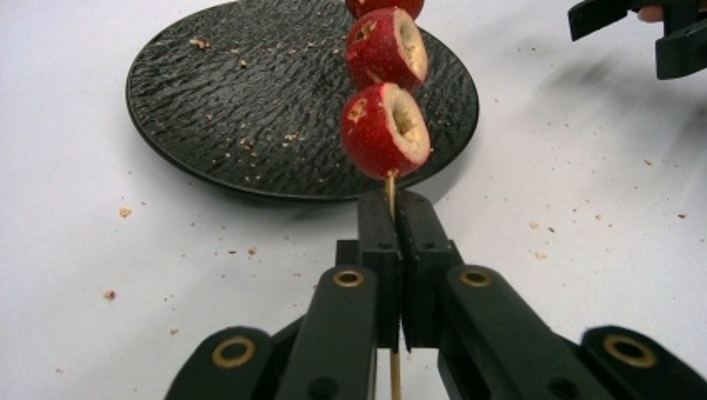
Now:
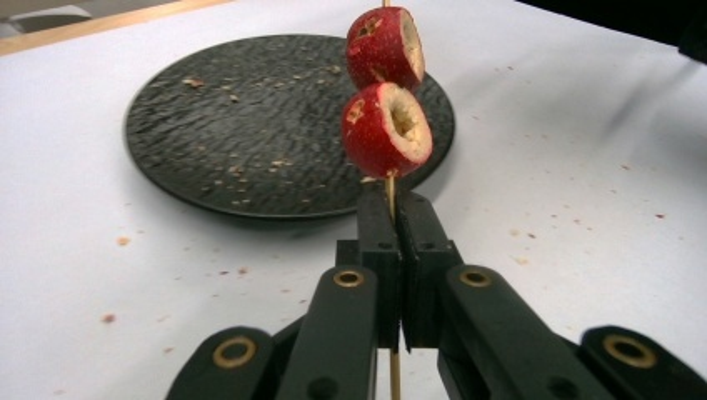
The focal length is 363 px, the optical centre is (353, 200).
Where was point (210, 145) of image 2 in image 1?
[218, 114]
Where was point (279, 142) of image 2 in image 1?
[291, 114]
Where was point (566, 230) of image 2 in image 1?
[586, 226]
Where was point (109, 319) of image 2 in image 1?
[110, 295]
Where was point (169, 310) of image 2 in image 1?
[174, 289]
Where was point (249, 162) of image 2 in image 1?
[260, 134]
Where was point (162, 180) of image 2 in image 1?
[168, 150]
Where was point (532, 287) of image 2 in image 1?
[551, 284]
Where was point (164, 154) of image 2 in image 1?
[169, 120]
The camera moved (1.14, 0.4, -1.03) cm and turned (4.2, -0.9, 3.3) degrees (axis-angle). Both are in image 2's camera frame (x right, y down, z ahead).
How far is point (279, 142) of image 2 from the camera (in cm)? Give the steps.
Same point in image 1: (291, 114)
Lens distortion: small
Corrected for the turn = (291, 114) rotated by (-4.2, 0.9, -3.3) degrees = (294, 145)
Parallax in x = 294 − 279 = 15 px
Pixels from centre = 294 − 353 = -59 px
Depth = (focal length × move right − pixels from centre × move ahead) / parallax = (363 × 1.14 − (-59) × (-1.03)) / 15 = (413.82 − 60.77) / 15 = 353.05 / 15 = 23.5 cm
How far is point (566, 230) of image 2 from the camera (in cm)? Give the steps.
Same point in image 1: (586, 226)
Lens distortion: small
Corrected for the turn = (586, 226) rotated by (-4.2, 0.9, -3.3) degrees = (598, 239)
Parallax in x = 598 − 566 = 32 px
Pixels from centre = 598 − 353 = 245 px
Depth = (focal length × move right − pixels from centre × move ahead) / parallax = (363 × 1.14 − 245 × (-1.03)) / 32 = (413.82 − (-252.35)) / 32 = 666.17 / 32 = 20.8 cm
